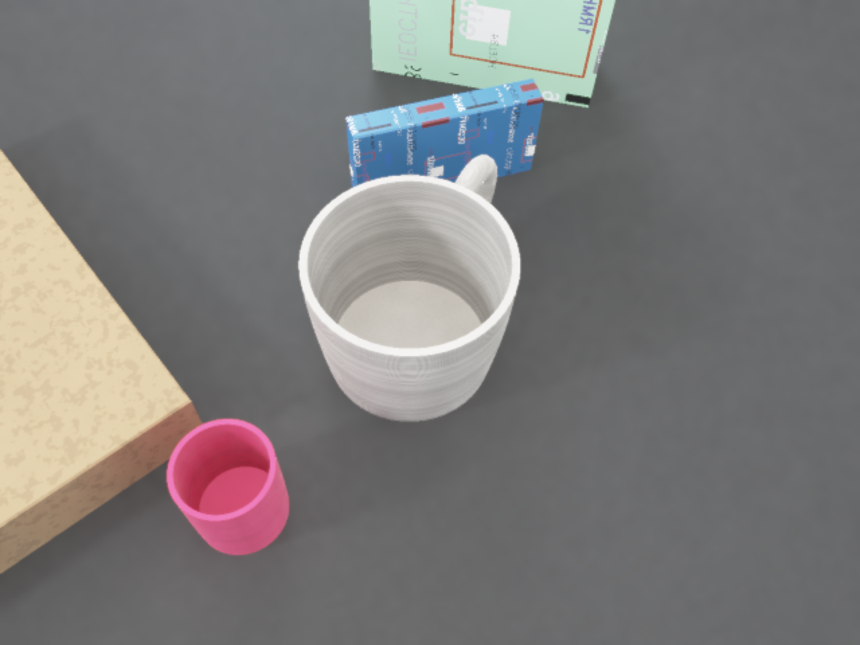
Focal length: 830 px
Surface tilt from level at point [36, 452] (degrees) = 0
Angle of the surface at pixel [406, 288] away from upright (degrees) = 89
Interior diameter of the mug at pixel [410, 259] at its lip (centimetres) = 8
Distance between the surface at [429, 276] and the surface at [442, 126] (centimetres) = 7
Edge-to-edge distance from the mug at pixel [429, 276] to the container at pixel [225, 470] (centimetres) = 4
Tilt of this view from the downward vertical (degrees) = 31
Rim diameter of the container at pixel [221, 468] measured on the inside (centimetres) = 3
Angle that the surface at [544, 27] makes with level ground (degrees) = 90
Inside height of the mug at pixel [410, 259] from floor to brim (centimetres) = 6
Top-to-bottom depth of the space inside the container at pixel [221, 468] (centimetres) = 4
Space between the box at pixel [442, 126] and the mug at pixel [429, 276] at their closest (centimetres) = 2
